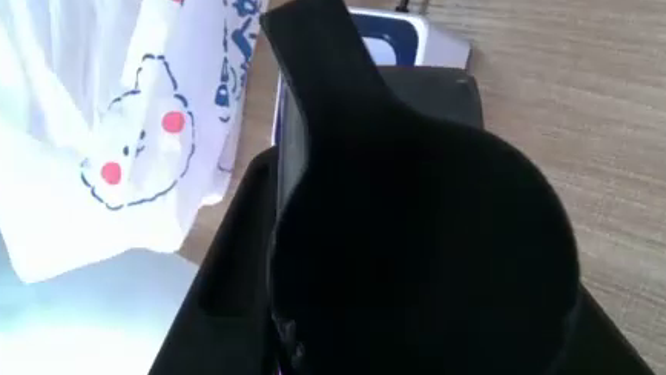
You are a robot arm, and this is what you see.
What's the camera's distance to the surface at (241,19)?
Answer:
13.7 inches.
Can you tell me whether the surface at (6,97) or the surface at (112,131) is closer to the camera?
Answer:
The surface at (112,131).
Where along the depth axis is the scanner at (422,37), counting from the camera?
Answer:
10.6 inches.
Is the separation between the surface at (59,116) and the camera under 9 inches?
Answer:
Nope.
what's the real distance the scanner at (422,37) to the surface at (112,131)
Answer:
7.3 inches.
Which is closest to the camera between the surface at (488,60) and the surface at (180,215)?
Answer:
The surface at (488,60).
